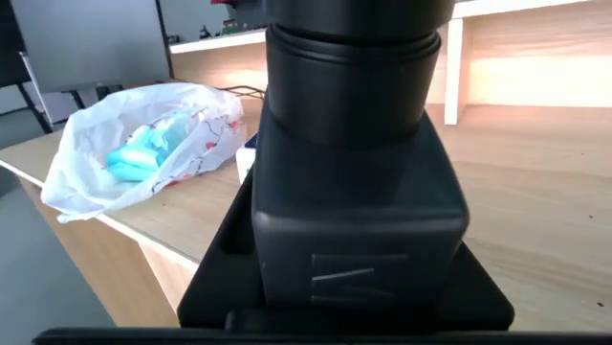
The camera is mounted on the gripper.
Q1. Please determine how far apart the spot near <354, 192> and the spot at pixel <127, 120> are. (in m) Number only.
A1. 0.603

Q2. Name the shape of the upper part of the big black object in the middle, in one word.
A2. Cylindrical

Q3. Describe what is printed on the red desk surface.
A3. The desk surface isn't red; it is a light wood colour.

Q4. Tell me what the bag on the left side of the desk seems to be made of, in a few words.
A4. Thin plastic

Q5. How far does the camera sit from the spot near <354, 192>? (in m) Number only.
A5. 0.056

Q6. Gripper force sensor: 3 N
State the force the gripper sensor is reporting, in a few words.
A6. 3 N

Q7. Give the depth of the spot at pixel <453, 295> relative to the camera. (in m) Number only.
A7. 0.072

